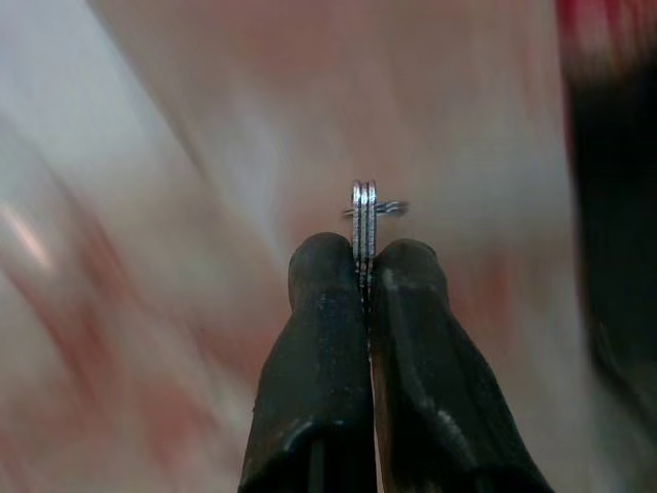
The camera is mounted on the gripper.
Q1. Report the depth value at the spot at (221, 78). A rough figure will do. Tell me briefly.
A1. It's roughly 11 cm from the lens.

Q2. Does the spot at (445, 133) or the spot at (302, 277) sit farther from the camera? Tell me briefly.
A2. The farther one is the spot at (445, 133).

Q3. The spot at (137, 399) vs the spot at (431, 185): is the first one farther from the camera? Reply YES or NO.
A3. YES.

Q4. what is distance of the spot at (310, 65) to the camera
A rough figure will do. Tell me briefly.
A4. It's roughly 11 cm from the lens.

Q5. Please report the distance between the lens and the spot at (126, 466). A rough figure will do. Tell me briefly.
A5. It's 17 cm away.

